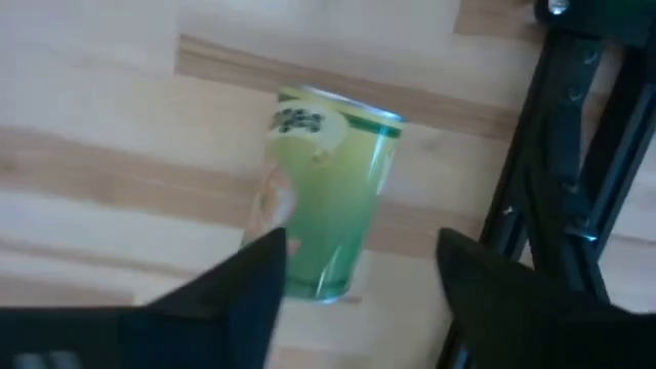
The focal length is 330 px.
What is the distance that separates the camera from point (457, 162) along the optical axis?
0.649ft

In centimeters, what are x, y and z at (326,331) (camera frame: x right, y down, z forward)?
(-0.3, 10.1, 22.8)

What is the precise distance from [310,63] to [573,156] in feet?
0.489

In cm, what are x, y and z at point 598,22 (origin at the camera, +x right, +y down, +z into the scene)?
(13.2, -8.0, 16.0)

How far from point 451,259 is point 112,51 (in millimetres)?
212

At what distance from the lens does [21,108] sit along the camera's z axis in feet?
0.651

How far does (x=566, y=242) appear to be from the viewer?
143 millimetres

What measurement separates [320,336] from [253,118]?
15.4 cm

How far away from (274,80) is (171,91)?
0.062m

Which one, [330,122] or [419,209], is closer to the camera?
[330,122]

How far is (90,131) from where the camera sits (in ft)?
0.658

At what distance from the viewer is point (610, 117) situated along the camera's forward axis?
0.172 metres

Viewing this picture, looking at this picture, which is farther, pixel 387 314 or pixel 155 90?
pixel 387 314

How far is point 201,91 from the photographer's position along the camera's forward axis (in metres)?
0.193

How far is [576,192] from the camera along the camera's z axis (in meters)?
0.165

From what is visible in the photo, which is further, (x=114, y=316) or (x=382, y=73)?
(x=382, y=73)

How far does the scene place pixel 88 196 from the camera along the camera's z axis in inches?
8.28
